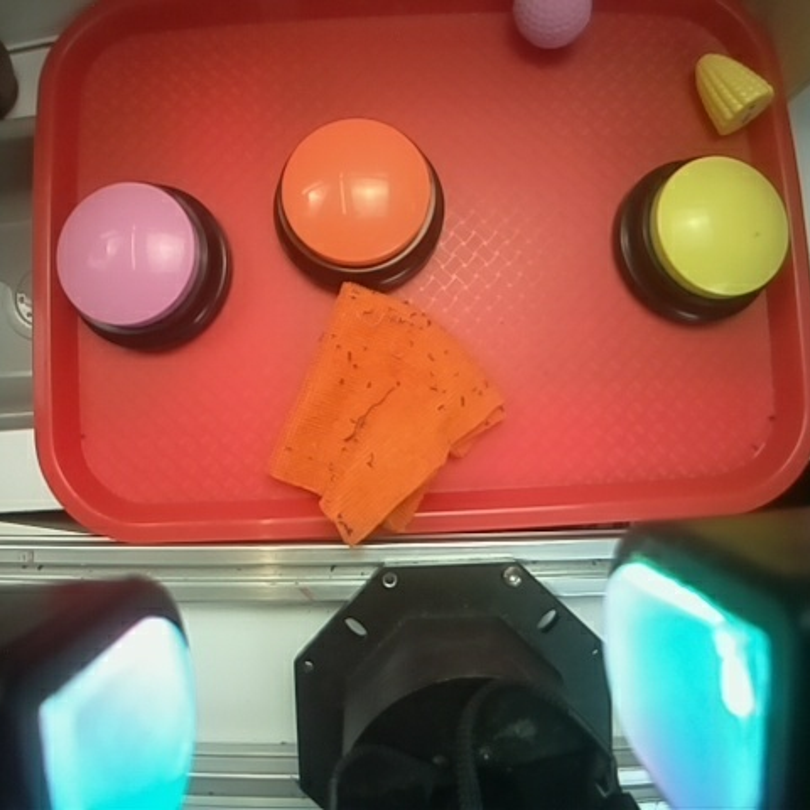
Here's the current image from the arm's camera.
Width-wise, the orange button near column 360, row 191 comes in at 2.9 inches.
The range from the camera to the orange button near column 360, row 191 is 10.3 inches.
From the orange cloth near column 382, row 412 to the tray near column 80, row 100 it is 9.6 inches.
